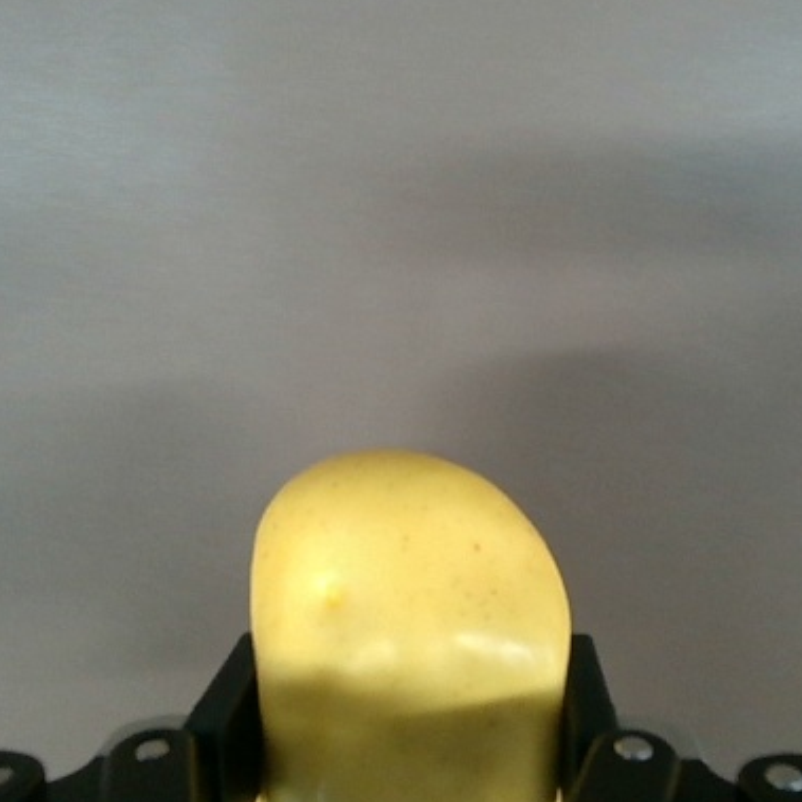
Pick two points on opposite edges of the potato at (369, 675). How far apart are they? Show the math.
Physical span ≈ 5.0 cm
Opposite edges: (259, 675), (563, 675)
Apparent span = 563 - 259 = 304 px
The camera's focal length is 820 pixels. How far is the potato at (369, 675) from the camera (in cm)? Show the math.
Distance from the camera = focal length * physical span / apparent span = 820 * 5.0 / 304 = 13.5 cm
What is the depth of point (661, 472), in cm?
26.4
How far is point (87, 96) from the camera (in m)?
0.218
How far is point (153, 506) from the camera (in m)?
0.250
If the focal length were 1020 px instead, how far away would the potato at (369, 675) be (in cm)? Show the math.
Distance from the camera = focal length * physical span / apparent span = 1020 * 5.0 / 304 = 16.8 cm
